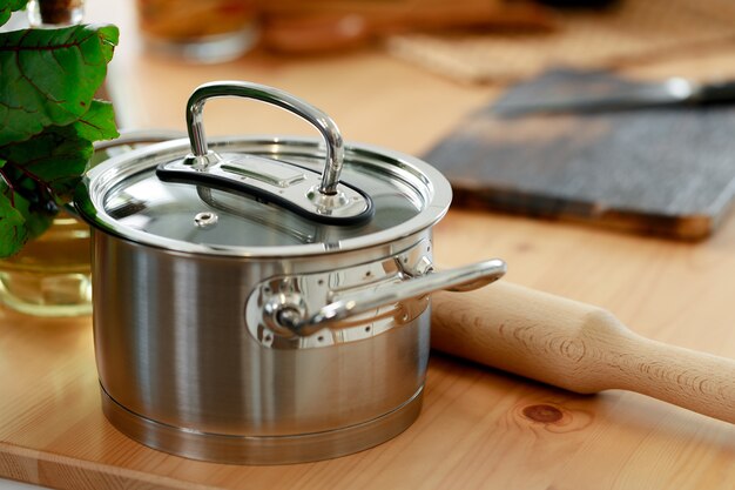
Measure the straight-line distance from the wooden utensil located at (x=577, y=349) to the pot side handle located at (x=386, y=296).
A. 35 centimetres
B. 14 centimetres
C. 22 centimetres
Answer: B
How long does the glass pot lid measure from end to end?
A. 9 centimetres
B. 17 centimetres
Answer: B
Determine the physical width of the stainless steel saucepan.
A. 33 centimetres
B. 126 centimetres
C. 64 centimetres
D. 17 centimetres
Answer: D
The pot side handle located at (x=386, y=296): how long?
A. 10 centimetres
B. 6 centimetres
Answer: A
How much distance separates the camera from the pot side handle located at (x=386, y=296)?
A. 122 centimetres
B. 76 centimetres
Answer: B
How far from the camera would you say the stainless steel saucepan is?
A. 54 centimetres
B. 76 centimetres
C. 39 centimetres
D. 107 centimetres
Answer: B
